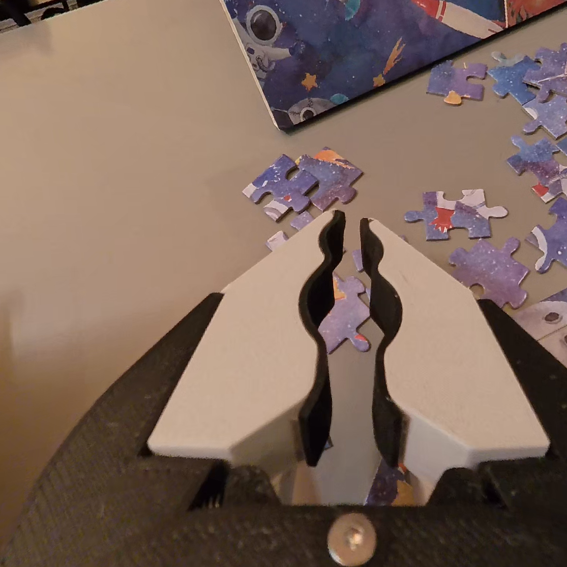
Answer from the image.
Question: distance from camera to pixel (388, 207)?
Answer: 20 cm

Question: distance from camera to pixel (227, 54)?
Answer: 26 cm

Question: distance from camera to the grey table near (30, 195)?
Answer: 25 cm

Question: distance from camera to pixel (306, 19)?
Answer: 20 cm

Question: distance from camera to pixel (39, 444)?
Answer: 20 cm

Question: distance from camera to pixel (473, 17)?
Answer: 21 cm

